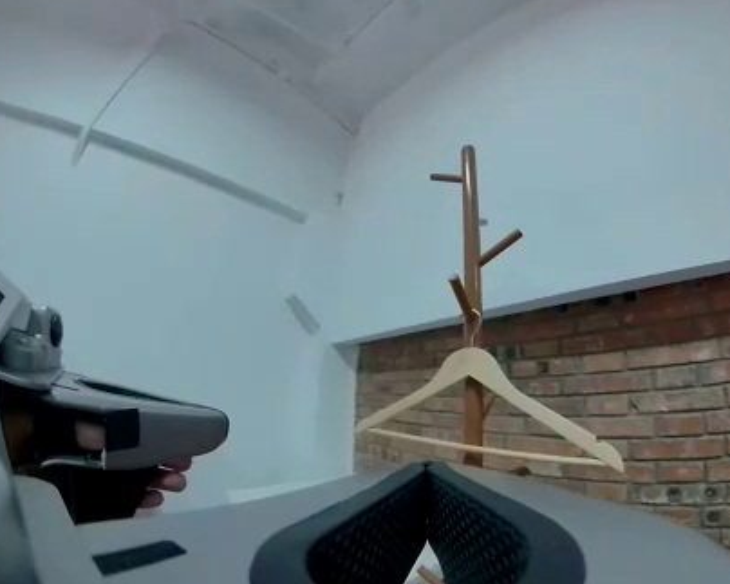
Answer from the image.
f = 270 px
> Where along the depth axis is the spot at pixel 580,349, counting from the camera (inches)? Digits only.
22
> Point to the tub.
Not in this picture
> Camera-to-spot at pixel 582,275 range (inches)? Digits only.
20
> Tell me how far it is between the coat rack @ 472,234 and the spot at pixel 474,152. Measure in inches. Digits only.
9
